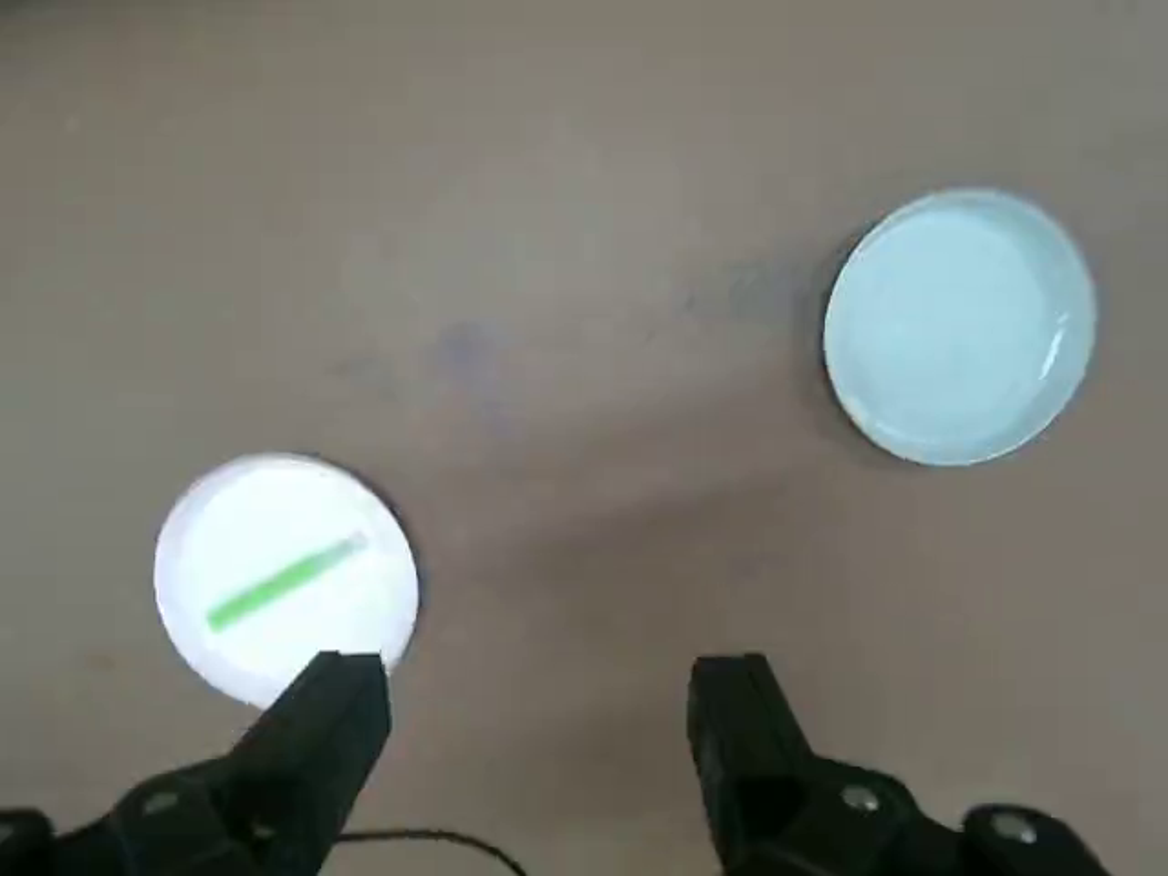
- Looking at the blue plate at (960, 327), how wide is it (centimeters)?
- My estimate is 19.0 cm.
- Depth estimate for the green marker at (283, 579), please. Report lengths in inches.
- It's about 19.9 in away.
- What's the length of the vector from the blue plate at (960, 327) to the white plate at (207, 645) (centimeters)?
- Roughly 58.3 cm.
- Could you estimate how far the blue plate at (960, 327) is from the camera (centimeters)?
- 49.0 cm, roughly.
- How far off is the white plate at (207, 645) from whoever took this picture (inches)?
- Approximately 20.0 in.
